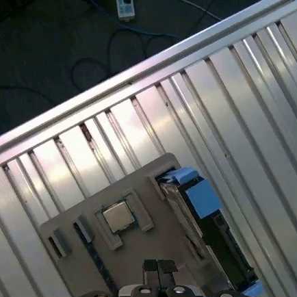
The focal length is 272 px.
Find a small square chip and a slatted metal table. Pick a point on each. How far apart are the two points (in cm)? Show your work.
Small square chip: pixel (118, 217), depth: about 35.1 cm
Slatted metal table: pixel (278, 102), depth: about 38.5 cm
Difference across the image: about 27.6 cm
Depth difference = 38.5 - 35.1 = 3.4 cm
Total distance = sqrt(difference across the image^2 + depth difference^2) = sqrt(27.6^2 + 3.4^2) = 27.8 cm
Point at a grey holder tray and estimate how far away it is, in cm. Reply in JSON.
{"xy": [146, 182], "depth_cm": 36.6}
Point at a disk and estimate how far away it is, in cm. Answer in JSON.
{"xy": [203, 205], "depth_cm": 21.7}
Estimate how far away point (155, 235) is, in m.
0.363
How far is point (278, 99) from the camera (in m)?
0.385
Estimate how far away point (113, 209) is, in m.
0.351
